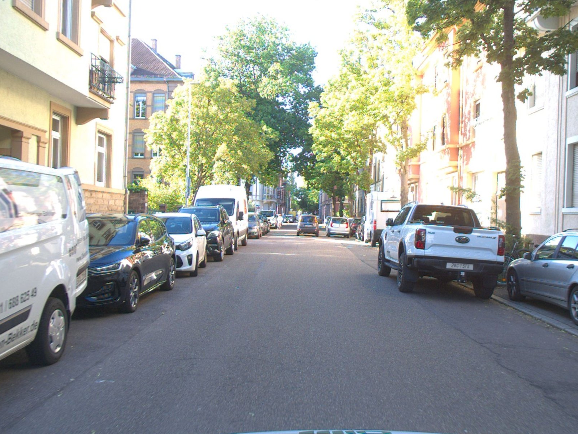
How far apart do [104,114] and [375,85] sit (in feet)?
46.1

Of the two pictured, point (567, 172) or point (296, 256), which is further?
point (296, 256)

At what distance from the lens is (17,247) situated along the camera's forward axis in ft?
17.0

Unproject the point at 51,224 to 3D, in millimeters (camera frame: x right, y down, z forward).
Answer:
(-2396, 68, 5994)

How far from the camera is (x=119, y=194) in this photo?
22.4 m

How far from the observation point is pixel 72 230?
6629mm

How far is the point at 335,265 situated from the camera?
17502mm

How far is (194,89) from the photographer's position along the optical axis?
4046cm

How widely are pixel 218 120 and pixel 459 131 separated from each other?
690 inches

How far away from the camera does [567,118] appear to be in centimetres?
1743

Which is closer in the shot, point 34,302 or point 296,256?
point 34,302

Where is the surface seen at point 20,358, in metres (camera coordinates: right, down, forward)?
(-2.80, 1.40, 6.22)

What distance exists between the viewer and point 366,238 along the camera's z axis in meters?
35.7

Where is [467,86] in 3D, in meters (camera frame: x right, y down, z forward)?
(8.78, -6.11, 28.33)

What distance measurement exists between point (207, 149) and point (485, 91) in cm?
2060

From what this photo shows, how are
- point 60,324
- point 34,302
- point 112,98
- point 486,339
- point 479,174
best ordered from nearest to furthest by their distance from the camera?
point 34,302 < point 60,324 < point 486,339 < point 112,98 < point 479,174

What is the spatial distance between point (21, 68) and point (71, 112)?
4.29 metres

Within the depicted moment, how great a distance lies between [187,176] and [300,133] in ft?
94.7

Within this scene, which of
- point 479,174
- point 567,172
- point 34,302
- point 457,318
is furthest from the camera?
point 479,174

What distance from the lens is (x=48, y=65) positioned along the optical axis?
13677mm

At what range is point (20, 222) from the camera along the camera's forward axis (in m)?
5.28

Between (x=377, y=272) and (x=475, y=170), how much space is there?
13.4 m

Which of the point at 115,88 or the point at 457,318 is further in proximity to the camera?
the point at 115,88
